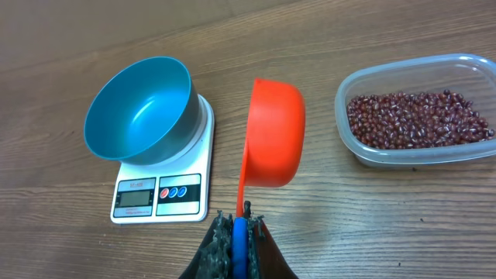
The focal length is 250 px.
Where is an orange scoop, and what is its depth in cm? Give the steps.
Pixel: (276, 115)
Edges: (244, 147), (300, 154)
Span in pixels = sqrt((300 - 244)^2 + (154 - 147)^2) = 56 px
Actual span ≈ 2.9 cm
Distance = focal length * actual span / span in pixels = 250 * 2.9 / 56 = 12.9 cm
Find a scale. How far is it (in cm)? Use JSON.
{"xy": [160, 193], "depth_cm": 35.6}
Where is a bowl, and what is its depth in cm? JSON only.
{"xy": [142, 121], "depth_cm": 41.1}
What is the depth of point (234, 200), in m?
0.340
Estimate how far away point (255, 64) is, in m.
0.454
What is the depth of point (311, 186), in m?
0.319
